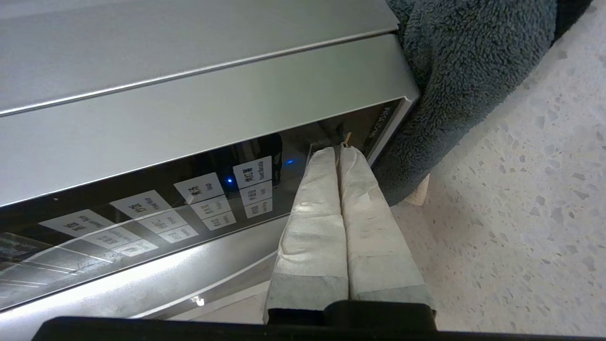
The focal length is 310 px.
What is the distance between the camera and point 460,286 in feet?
0.523

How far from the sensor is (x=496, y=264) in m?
0.130

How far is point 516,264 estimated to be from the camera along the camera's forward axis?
12.0cm

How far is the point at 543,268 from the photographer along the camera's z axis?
0.110 metres

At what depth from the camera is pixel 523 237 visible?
11.3 cm

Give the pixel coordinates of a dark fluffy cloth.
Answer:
[464,61]

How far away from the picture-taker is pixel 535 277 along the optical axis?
0.372ft

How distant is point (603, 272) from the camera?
0.296 ft
